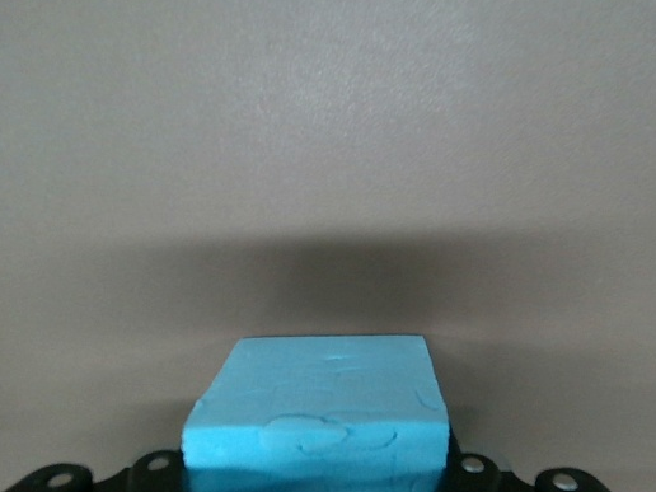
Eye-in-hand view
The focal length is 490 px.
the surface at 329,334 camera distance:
16.4cm.
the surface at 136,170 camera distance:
15.9cm.
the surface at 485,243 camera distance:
15.6cm.
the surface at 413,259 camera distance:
15.8cm.
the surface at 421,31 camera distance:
14.7cm.
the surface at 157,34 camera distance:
15.2cm.
